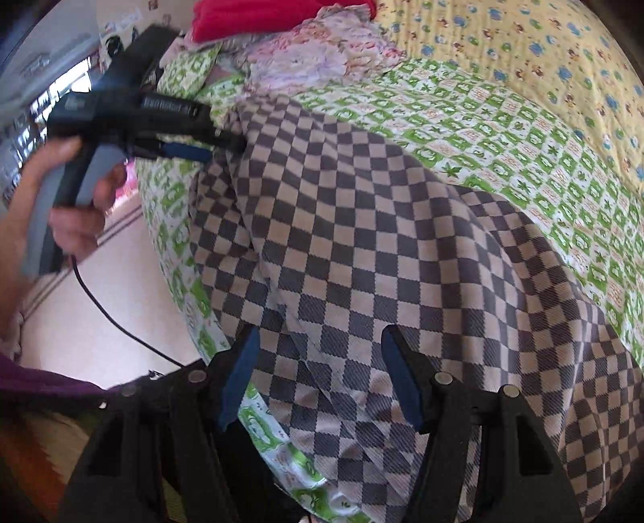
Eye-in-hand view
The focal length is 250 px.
The actual distance between the spot at (286, 247) and the spot at (413, 127) is close to 31 centimetres.
Of the spot at (199, 391) and the spot at (444, 116), the more distant from the viewpoint is the spot at (444, 116).
The photo places the spot at (310, 76) at a depth of 44 centimetres.
Comparing the spot at (286, 247) and the spot at (482, 336), the more distant object is the spot at (286, 247).
